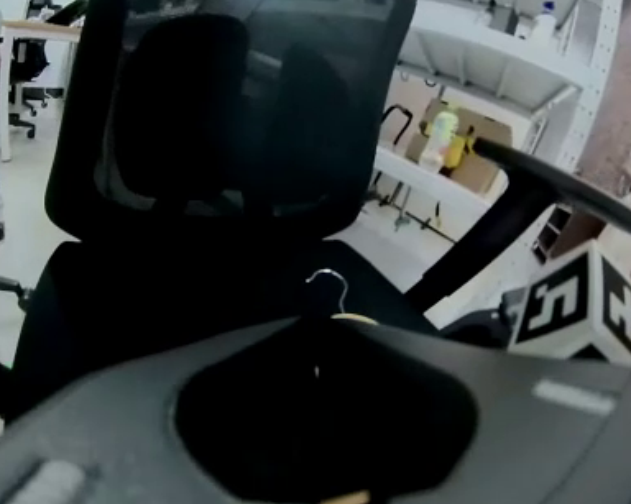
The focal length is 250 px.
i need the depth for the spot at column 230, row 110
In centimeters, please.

25.6 cm.

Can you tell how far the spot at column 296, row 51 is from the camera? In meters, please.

0.253 m.

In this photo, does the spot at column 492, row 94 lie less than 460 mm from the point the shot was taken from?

No.

